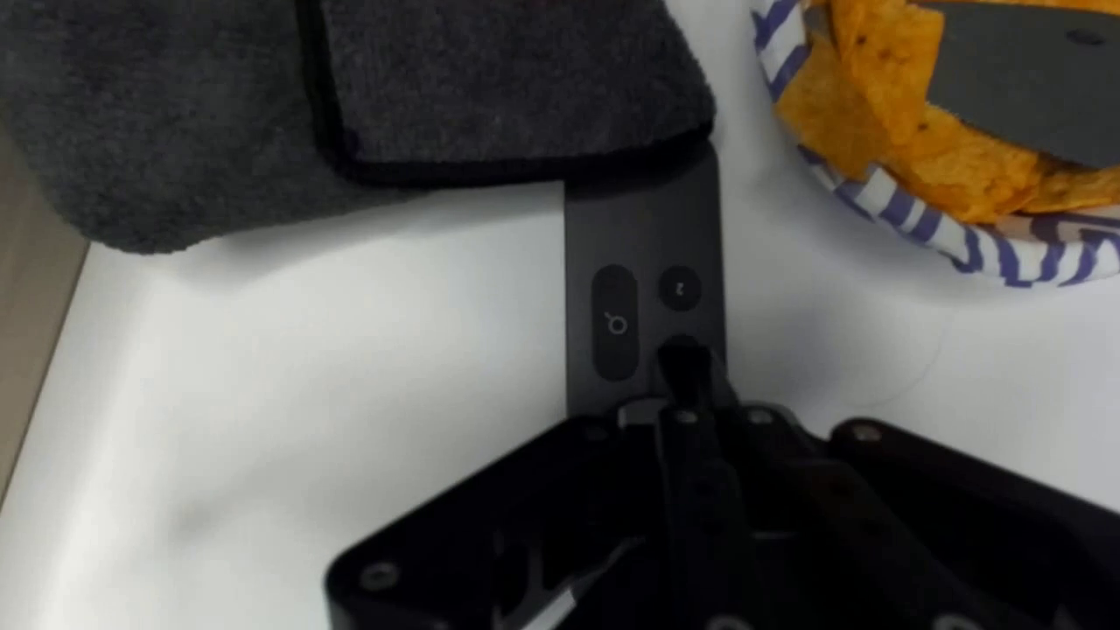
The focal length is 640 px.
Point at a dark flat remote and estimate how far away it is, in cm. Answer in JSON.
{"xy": [647, 228], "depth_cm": 18.3}
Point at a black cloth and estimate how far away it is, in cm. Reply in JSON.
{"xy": [516, 87], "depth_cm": 15.1}
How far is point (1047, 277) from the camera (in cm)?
16.7
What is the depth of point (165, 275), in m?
0.168
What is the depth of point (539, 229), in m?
0.183
